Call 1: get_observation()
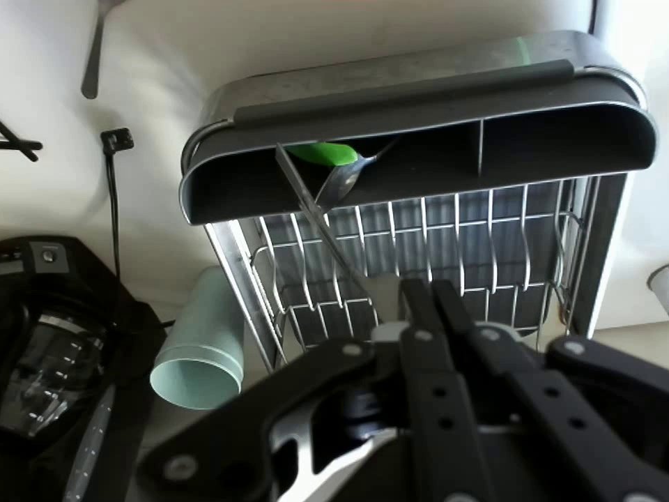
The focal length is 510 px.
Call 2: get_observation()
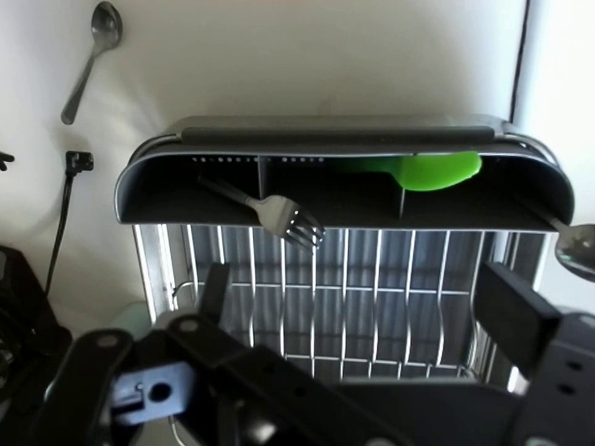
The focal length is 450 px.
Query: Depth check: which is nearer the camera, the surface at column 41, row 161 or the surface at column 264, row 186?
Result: surface at column 264, row 186
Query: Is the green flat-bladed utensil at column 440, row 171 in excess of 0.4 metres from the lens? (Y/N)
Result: N
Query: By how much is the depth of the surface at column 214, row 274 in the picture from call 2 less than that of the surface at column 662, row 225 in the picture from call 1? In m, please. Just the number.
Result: 0.402
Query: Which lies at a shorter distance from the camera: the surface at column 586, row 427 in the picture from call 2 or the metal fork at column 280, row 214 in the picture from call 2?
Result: surface at column 586, row 427 in the picture from call 2
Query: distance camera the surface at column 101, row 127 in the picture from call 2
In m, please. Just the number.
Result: 0.452
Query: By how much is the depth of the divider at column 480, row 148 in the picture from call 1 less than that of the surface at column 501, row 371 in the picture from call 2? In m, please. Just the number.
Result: 0.098
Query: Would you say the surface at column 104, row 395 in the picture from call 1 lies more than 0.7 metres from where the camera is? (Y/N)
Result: N
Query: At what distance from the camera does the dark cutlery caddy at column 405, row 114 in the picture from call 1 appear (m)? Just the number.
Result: 0.308
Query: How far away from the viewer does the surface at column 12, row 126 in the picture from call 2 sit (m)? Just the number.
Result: 0.457
